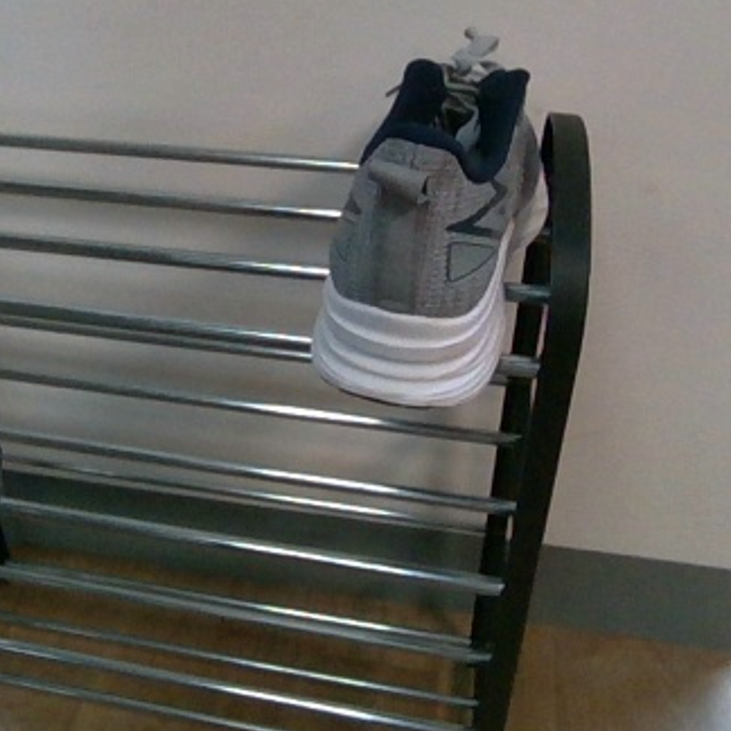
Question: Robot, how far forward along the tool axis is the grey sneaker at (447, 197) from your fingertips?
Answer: Approx. 8.9 in.

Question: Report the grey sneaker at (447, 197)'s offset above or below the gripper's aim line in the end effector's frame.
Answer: 3.1 in down.

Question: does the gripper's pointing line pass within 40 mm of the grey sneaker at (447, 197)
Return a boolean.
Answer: False

